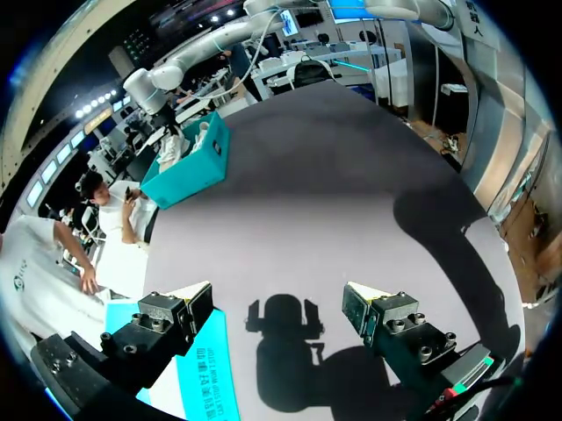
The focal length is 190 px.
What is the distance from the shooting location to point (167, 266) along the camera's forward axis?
0.46 meters

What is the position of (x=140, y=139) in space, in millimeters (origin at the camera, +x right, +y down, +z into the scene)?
(-4162, -2249, 4073)

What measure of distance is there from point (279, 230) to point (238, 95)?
2798mm

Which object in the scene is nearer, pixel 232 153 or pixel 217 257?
pixel 217 257

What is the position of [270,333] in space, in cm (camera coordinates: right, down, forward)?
(-1.6, 21.2, 28.3)

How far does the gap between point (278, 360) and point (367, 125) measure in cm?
67.7

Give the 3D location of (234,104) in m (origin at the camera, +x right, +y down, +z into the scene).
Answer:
(-0.640, -1.566, 2.255)

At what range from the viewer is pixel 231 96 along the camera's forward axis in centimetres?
242.1

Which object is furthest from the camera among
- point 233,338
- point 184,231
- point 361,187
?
point 184,231

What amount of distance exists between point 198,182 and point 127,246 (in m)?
1.09

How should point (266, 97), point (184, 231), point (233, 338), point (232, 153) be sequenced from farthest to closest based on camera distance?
1. point (266, 97)
2. point (232, 153)
3. point (184, 231)
4. point (233, 338)

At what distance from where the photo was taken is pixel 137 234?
1139 mm

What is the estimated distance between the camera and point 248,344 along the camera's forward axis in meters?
0.28

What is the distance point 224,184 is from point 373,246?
1.524 feet

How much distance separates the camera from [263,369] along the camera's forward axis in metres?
0.24

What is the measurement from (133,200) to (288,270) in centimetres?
126.2

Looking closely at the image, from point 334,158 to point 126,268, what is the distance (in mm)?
1528

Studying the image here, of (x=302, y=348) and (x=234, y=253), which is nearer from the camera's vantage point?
(x=302, y=348)

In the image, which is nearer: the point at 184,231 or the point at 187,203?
the point at 184,231

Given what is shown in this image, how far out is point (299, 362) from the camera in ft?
0.78

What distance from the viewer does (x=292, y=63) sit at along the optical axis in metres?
1.51

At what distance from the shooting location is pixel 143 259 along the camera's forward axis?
1.14 metres

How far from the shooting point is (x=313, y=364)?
0.748 ft
